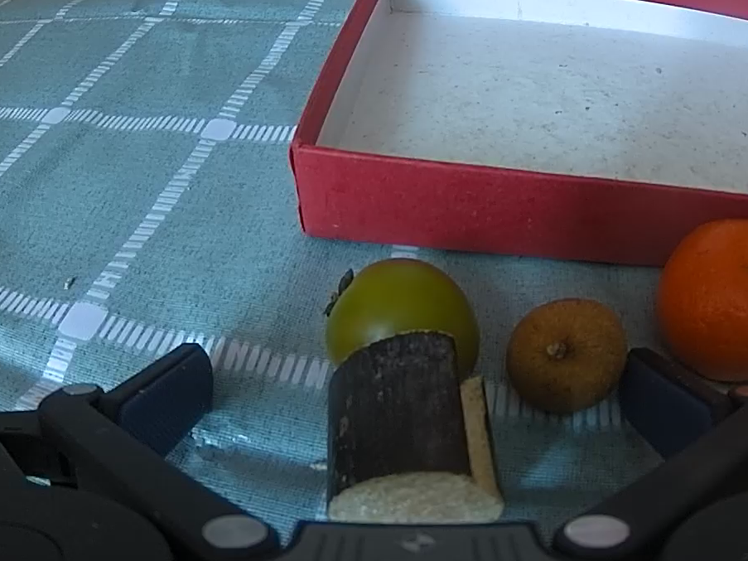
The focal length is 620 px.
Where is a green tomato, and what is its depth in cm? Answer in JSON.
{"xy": [398, 295], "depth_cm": 13.5}
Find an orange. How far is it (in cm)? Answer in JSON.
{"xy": [734, 292], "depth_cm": 13.5}
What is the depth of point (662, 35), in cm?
30.9
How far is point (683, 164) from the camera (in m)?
0.22
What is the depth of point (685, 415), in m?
0.10
